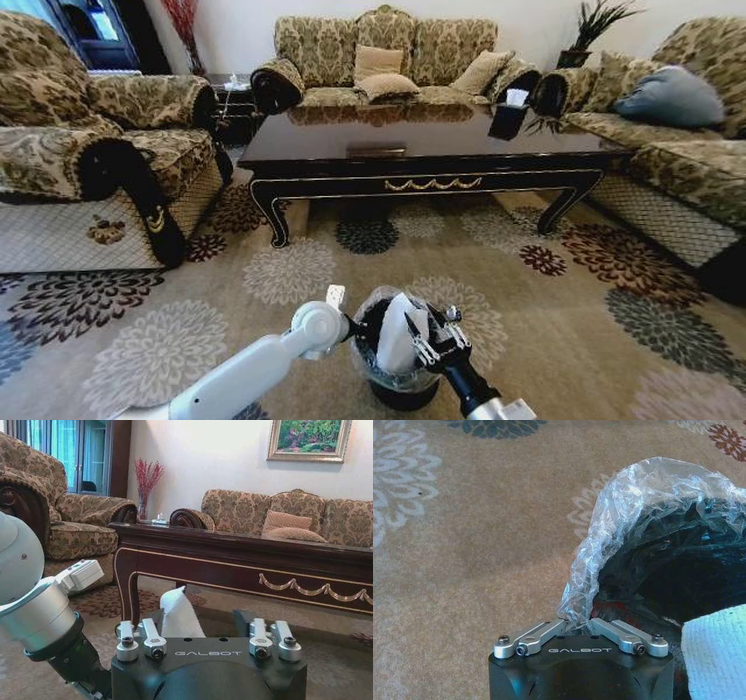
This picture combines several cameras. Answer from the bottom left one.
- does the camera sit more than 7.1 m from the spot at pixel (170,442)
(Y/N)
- N.
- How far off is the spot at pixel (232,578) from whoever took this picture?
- 0.92 m.
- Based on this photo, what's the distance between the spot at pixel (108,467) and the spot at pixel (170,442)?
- 0.87 m.
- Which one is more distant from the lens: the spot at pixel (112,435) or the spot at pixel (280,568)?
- The spot at pixel (112,435).
